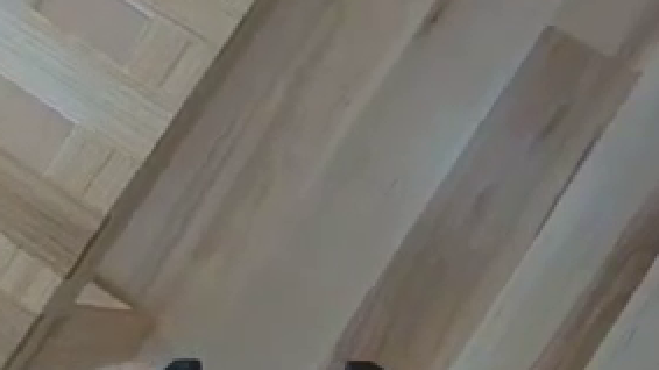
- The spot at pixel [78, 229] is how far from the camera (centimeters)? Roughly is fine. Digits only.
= 14
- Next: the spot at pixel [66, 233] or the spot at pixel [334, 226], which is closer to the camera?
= spot at pixel [66, 233]
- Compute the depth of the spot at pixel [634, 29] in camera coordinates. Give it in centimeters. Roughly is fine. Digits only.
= 35
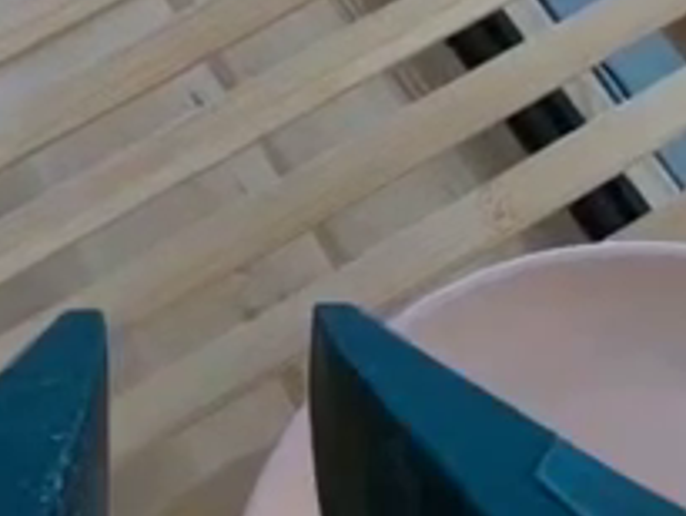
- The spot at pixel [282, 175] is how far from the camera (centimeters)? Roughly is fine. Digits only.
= 30
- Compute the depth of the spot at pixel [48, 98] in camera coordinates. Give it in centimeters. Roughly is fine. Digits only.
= 28
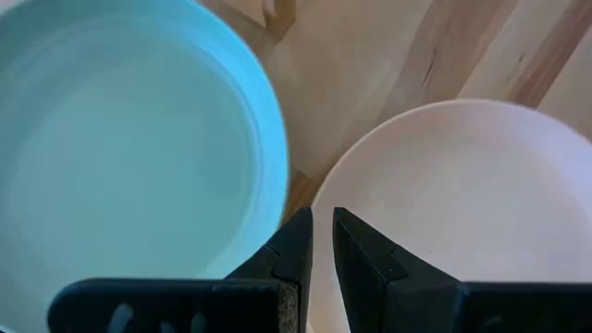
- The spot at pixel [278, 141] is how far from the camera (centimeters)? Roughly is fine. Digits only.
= 17
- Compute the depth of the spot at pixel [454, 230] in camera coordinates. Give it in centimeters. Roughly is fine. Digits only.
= 18
